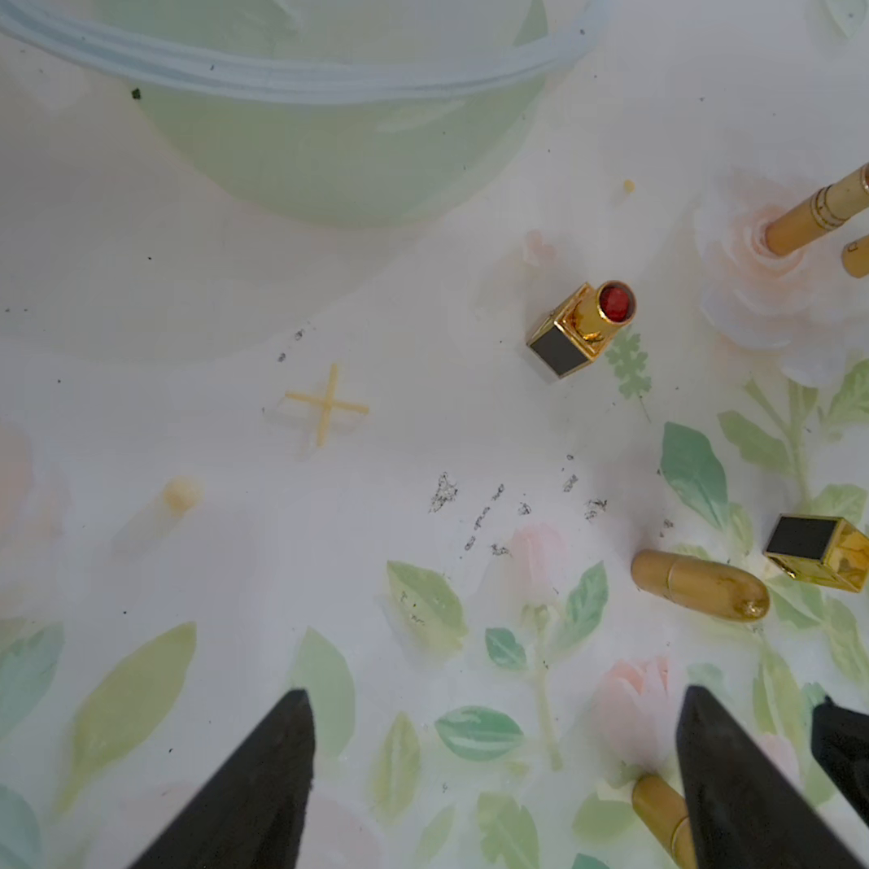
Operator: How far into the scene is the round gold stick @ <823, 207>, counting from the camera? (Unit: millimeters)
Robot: 260 millimeters.
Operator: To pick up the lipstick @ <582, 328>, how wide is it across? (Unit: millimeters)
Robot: 24 millimeters.
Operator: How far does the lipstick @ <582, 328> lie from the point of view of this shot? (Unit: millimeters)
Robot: 213 millimeters.
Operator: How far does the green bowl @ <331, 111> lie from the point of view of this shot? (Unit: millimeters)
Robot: 244 millimeters.
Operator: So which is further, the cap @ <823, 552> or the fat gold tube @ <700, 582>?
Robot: The cap.
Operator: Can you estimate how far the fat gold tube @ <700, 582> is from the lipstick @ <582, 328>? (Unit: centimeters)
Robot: 10.0 centimeters.
